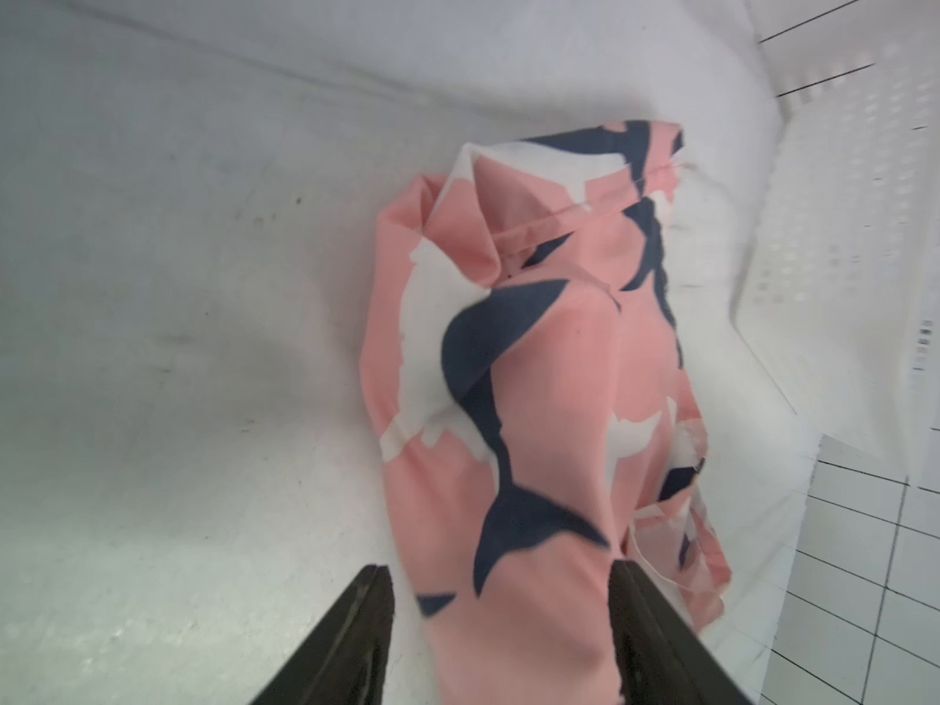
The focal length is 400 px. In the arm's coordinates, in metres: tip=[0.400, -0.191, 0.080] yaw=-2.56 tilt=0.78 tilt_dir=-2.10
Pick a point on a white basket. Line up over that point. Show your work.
White basket: pixel (848, 292)
Where the gripper would land: (391, 504)
Gap right in the picture ≈ 0.276 m
Gap up in the picture ≈ 0.061 m
Picture right, in the arm's axes = (cos(yaw), sin(yaw)) = (cos(-2.56), sin(-2.56)) = (-0.836, -0.549)
Picture up, in the arm's axes = (-sin(yaw), cos(yaw)) = (0.549, -0.836)
Move = gap right × picture right + gap up × picture up = 0.276 × (-0.836, -0.549) + 0.061 × (0.549, -0.836) = (-0.197, -0.203) m
Target = tip + move = (0.400, -0.191) + (-0.197, -0.203) = (0.203, -0.394) m
Distance to move = √((-0.197)² + (-0.203)²) = 0.283 m
Lined up already (within 0.02 m)? 0.283 ≥ 0.02, so no
